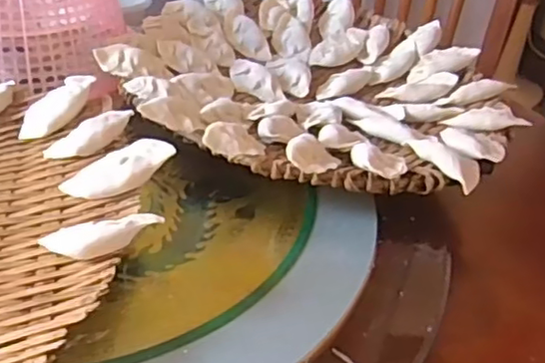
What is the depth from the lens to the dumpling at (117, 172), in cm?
45.1
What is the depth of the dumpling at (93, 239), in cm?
39.2
